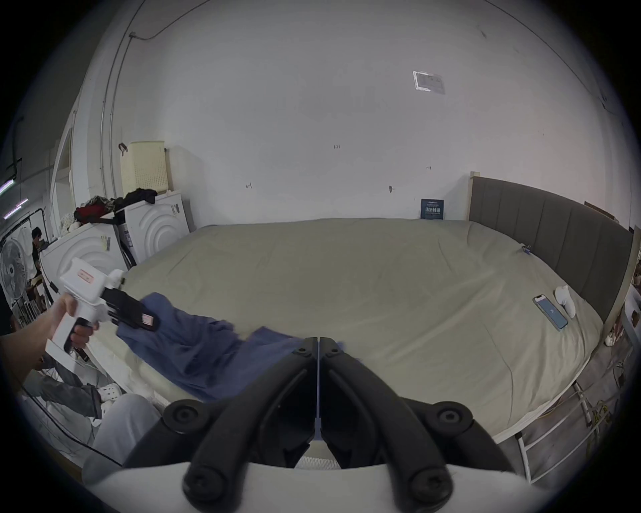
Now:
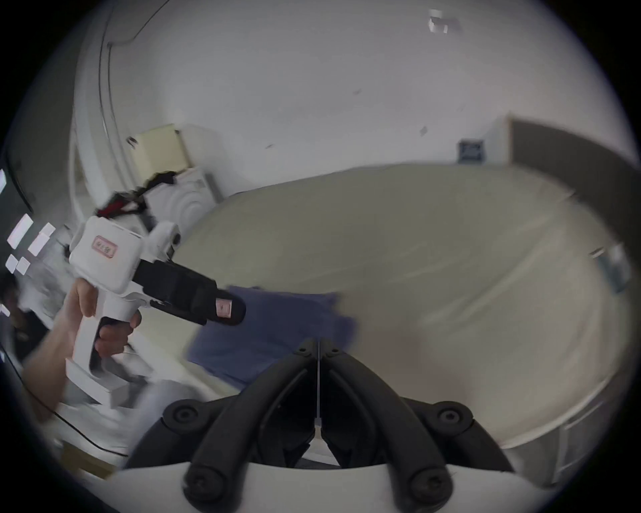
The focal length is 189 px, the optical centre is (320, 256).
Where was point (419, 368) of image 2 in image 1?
hidden
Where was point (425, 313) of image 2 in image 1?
[366, 349]
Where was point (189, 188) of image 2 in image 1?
[166, 211]
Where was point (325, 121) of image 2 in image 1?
[302, 172]
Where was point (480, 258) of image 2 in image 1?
[418, 308]
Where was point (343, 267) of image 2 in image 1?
[303, 310]
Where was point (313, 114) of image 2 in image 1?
[293, 163]
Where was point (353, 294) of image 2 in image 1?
[309, 333]
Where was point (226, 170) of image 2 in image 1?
[203, 200]
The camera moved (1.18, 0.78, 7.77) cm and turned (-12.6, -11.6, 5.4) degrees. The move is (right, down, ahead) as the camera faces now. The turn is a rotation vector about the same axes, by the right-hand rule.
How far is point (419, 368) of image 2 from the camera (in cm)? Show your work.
Match in image 1: hidden, so can't triangulate
Depth by eye ≈ 17.3 cm
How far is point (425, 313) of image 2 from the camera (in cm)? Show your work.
Match in image 1: (366, 349)
Lens distortion: too large to triangulate
Depth by eye ≈ 22.7 cm
